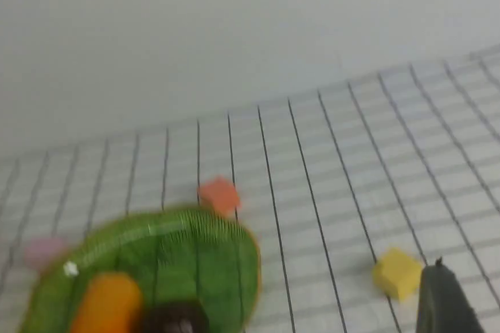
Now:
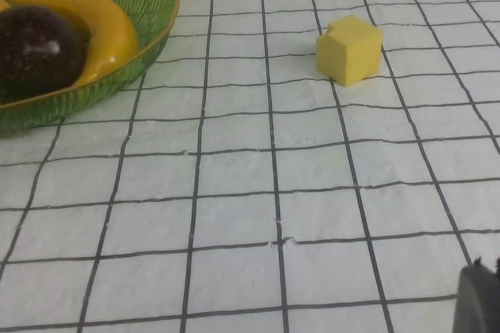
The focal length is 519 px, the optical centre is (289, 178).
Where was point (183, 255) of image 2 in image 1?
out of view
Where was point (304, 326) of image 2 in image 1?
out of view
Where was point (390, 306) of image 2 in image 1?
out of view
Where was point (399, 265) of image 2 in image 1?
out of view
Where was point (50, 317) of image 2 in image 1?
out of view
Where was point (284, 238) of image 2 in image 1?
out of view
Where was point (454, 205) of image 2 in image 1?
out of view
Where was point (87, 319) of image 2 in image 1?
out of view
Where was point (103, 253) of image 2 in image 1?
out of view
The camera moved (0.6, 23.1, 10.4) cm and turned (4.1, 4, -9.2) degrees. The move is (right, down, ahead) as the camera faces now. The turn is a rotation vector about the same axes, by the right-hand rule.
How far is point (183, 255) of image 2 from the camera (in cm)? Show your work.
In image 1: out of view, so can't triangulate
Estimated depth ~ 27.2 cm
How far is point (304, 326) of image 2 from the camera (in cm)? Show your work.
In image 1: out of view, so can't triangulate
Estimated depth ~ 23.9 cm
